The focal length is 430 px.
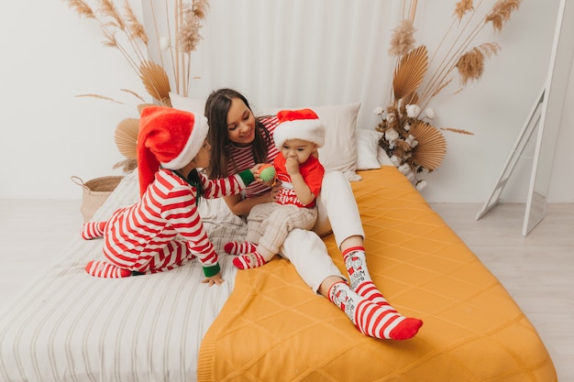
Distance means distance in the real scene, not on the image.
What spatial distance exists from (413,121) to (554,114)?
800 mm

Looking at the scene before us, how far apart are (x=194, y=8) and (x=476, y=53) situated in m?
1.54

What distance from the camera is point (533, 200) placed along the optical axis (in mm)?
2562

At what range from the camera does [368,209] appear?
1.91 metres

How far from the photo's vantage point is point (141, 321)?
3.95ft

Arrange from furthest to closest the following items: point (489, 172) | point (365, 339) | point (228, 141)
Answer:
point (489, 172) → point (228, 141) → point (365, 339)

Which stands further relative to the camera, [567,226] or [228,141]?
[567,226]

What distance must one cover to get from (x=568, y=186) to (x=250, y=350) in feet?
9.09

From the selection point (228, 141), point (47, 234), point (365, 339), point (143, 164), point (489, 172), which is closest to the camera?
point (365, 339)

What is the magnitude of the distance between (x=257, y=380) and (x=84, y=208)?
67.1 inches

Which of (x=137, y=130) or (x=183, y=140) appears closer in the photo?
(x=183, y=140)

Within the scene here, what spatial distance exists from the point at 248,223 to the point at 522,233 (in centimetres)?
177

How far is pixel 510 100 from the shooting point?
2.75 m

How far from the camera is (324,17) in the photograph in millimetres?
2529

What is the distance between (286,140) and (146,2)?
157 cm

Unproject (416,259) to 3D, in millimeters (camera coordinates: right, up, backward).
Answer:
(453, -240, -1500)

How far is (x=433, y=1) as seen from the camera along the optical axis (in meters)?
2.55

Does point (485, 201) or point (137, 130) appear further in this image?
point (485, 201)

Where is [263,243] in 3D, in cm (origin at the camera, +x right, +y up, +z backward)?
(-8, -19, -154)

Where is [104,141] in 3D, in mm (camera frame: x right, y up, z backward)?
(-1179, 321, -2783)

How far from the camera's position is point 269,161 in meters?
1.83

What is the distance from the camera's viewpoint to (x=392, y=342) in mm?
1138

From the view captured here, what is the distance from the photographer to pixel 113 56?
2.58 m
